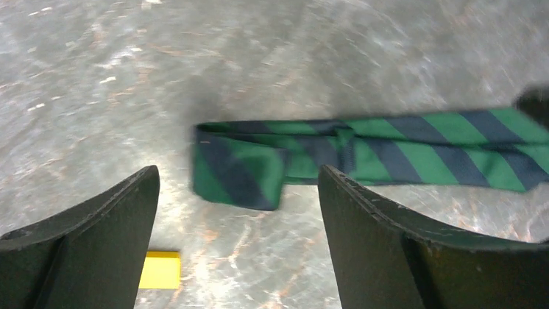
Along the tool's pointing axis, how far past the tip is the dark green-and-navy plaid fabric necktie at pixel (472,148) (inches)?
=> 3.1
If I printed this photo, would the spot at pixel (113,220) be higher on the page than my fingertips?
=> no
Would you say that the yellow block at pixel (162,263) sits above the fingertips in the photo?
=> no
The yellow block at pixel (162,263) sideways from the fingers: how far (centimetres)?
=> left by 6.1
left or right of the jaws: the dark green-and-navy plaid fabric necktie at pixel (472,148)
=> right
